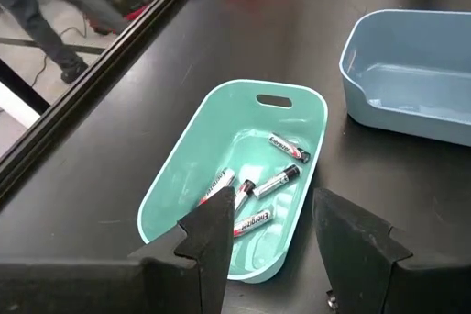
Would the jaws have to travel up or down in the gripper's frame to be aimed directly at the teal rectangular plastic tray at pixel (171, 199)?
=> down
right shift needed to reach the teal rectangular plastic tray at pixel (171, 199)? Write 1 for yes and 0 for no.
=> 0
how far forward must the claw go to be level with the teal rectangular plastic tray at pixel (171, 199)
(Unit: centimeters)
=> 10
